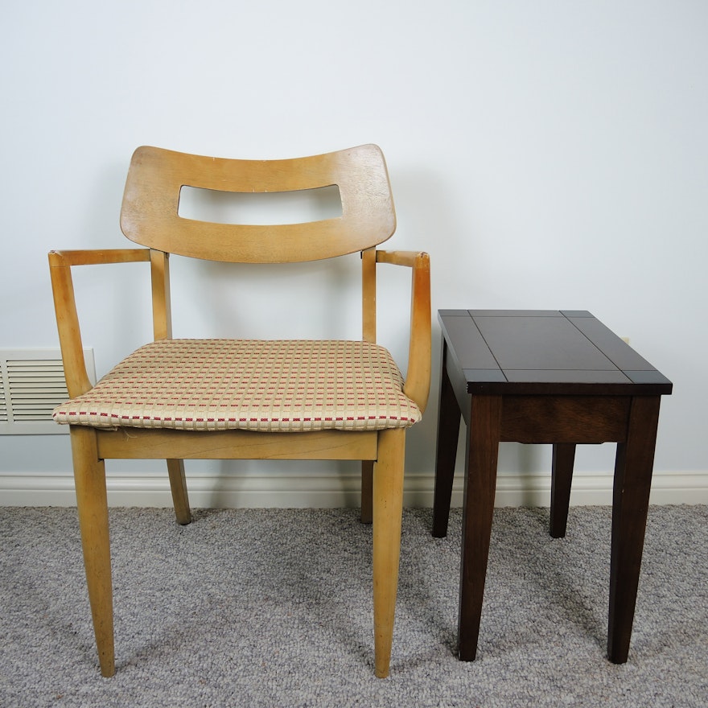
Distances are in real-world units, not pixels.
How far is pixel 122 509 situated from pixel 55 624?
407 mm

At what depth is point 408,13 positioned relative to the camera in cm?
131

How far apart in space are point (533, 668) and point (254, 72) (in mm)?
1195

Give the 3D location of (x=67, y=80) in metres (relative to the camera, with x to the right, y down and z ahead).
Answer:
(-0.57, -0.54, 1.34)

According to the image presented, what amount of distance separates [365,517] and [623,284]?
76 centimetres

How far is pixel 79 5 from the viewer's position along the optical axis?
1.31 meters

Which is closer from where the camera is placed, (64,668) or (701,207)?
(64,668)

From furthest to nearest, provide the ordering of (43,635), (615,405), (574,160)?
(574,160) > (43,635) > (615,405)

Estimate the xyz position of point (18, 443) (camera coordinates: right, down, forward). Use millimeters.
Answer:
(-781, 209, 1572)

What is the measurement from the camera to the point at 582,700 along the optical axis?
102 cm

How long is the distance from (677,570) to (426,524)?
51 centimetres

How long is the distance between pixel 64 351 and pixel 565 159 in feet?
3.35

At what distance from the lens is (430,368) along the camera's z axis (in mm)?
978

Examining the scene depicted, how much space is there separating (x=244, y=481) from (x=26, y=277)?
2.15 ft

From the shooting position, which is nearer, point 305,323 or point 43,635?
point 43,635

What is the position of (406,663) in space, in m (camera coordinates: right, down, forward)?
(0.09, 0.50, 1.10)

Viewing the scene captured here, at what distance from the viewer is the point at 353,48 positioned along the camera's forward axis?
4.34ft

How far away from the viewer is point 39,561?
53.7 inches

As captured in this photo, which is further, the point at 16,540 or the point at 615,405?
the point at 16,540

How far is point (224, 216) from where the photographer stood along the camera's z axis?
141 cm

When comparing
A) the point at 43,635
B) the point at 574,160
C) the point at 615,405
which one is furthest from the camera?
the point at 574,160

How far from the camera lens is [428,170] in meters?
1.38

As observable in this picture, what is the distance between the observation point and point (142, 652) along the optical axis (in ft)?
3.66
